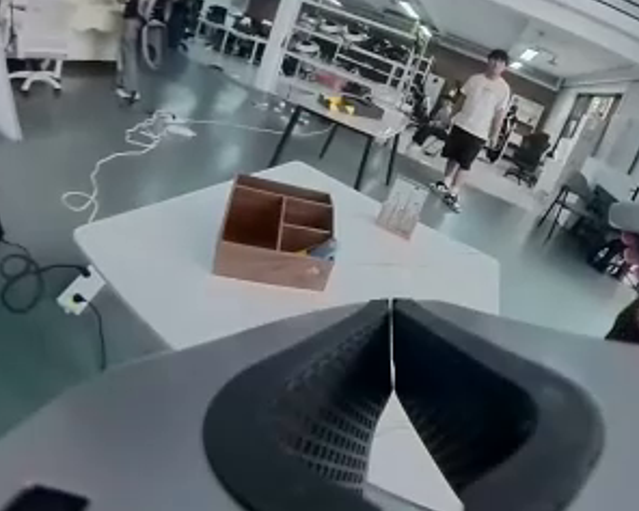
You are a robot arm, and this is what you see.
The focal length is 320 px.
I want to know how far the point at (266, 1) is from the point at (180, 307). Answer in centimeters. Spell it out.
six hundred nine centimetres
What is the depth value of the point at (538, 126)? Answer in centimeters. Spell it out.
four hundred sixty-three centimetres
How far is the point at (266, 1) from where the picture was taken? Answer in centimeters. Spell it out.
four hundred fifty-nine centimetres
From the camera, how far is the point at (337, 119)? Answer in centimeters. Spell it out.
one hundred eighty-one centimetres
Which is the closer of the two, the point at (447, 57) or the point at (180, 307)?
the point at (180, 307)
